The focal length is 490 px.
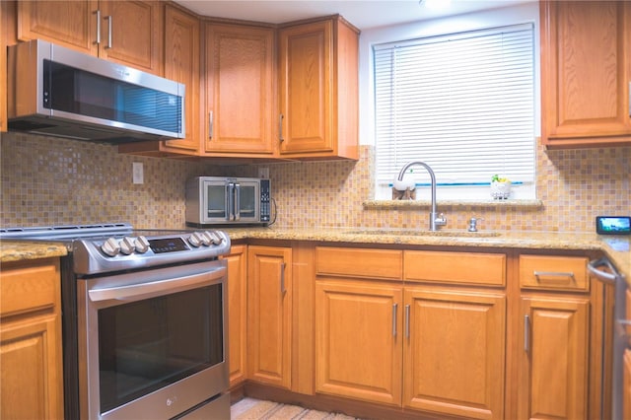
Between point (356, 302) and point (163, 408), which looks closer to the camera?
point (163, 408)

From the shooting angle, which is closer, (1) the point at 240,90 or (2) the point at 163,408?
(2) the point at 163,408

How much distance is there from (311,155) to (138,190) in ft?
3.22

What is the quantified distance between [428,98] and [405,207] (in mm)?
664

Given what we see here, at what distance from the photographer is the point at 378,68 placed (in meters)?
3.03

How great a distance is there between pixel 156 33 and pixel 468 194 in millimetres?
1870

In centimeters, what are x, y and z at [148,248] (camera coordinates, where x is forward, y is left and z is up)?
(184, 63, -15)

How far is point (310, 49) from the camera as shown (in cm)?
278

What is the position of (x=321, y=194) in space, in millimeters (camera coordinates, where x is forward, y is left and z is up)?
(3074, -40, 96)

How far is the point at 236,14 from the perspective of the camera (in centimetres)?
271

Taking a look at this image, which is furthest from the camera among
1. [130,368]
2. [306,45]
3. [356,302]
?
[306,45]

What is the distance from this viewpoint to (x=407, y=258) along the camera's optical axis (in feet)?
7.28

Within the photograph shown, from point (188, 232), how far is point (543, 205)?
179cm

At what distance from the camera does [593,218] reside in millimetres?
2453

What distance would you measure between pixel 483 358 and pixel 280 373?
1014 millimetres

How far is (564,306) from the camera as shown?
6.45 ft

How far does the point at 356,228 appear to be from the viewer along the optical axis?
2.97 meters

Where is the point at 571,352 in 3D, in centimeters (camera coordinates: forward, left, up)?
(196, -102, -57)

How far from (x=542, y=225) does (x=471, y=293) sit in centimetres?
72

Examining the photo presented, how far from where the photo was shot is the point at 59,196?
228 centimetres

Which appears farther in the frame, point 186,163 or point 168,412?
point 186,163

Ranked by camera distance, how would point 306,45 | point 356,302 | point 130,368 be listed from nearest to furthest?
point 130,368 < point 356,302 < point 306,45

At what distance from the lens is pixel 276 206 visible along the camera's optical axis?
321cm
